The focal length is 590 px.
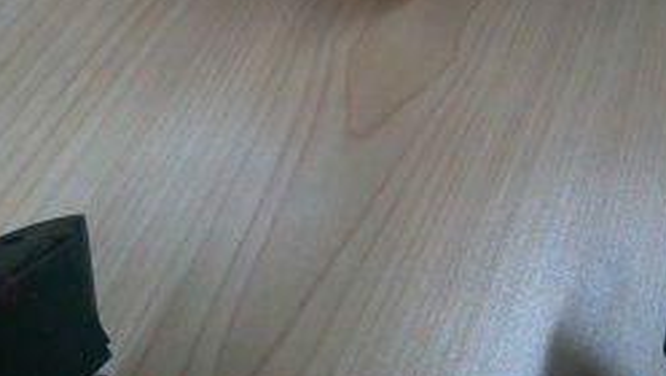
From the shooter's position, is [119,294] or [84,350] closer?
[84,350]

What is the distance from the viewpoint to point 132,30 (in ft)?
0.458

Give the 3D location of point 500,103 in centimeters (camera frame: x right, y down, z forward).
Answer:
(3.8, -1.9, 13.2)

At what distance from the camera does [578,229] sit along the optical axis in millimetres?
117

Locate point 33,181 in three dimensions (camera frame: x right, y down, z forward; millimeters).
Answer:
(-61, -1, 118)

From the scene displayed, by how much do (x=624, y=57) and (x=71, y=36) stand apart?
13.1 cm

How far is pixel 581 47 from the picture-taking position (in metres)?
0.141

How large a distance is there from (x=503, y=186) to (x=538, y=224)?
0.034 ft

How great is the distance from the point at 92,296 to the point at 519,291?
0.246 feet

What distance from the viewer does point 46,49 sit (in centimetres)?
13.6

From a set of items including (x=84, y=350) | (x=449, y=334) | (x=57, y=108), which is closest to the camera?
(x=84, y=350)

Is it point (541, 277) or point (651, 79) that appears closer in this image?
point (541, 277)

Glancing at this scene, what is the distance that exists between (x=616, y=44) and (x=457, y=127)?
4.8 centimetres

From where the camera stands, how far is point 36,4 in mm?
143

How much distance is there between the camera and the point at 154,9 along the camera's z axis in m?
0.143

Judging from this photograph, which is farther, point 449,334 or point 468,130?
point 468,130

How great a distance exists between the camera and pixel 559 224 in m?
0.117

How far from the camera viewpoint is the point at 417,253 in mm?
113

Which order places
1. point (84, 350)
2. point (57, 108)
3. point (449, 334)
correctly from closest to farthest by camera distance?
point (84, 350) < point (449, 334) < point (57, 108)

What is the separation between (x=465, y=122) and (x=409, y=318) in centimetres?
4.7

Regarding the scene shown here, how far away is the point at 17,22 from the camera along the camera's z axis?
14.0 centimetres

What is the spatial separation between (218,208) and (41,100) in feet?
0.160

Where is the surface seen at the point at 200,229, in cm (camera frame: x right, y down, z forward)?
(-2.6, 0.8, 11.4)
